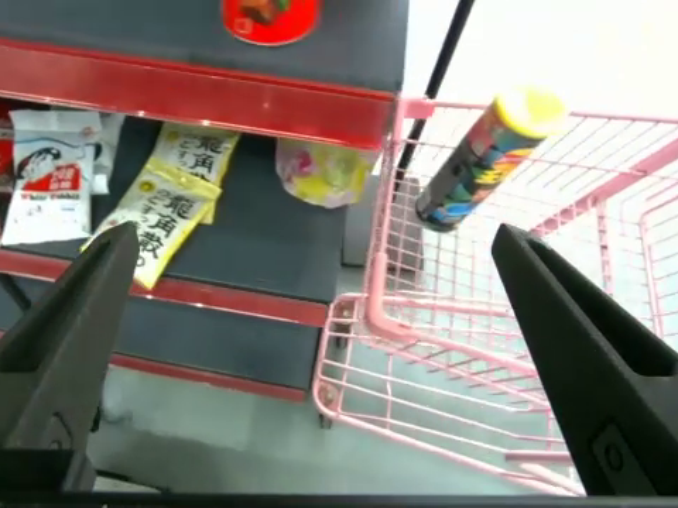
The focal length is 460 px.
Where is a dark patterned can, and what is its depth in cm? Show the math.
Position in the image: (471, 155)
Endpoints: (466, 134), (505, 177)
Span in the image = sqrt((505 - 466)**2 + (177 - 134)**2) = 58 px
Physical span ~ 6.4 cm
Depth = focal length * physical span / span in the image = 460 * 6.4 / 58 = 50.8 cm
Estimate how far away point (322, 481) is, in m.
1.029
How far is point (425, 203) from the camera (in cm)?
58.9
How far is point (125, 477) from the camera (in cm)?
101.2
